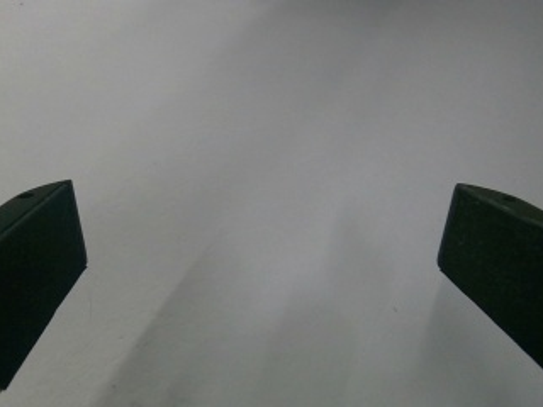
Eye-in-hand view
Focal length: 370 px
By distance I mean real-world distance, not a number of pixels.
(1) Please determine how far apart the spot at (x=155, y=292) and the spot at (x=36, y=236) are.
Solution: About 6.0 cm.
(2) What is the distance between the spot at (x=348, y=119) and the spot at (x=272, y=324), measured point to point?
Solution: Looks like 10.1 cm.
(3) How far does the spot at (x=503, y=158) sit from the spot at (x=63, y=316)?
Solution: 17.9 cm or so.
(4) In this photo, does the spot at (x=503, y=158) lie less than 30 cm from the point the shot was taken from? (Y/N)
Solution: Y
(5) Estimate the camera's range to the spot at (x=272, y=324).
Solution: Roughly 11.9 cm.
